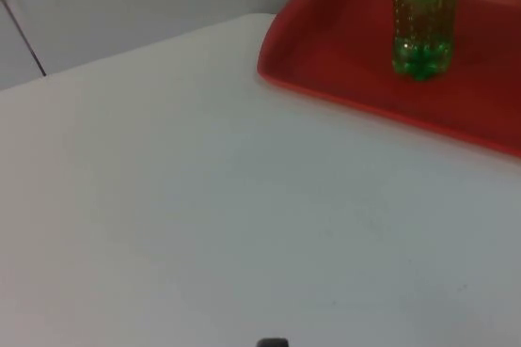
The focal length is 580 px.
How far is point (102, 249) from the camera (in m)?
0.518
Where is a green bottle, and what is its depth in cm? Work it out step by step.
Location: (423, 6)
Opposite edges: (395, 30), (454, 31)
Apparent size = sqrt((454 - 395)^2 + (31 - 30)^2) = 59 px
Real size ≈ 5.9 cm
Depth = focal length * real size / apparent size = 580 * 5.9 / 59 = 58.0 cm
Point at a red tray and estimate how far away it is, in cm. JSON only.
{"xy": [519, 91], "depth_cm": 59.0}
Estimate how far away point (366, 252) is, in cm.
48.5
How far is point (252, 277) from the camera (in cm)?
48.2
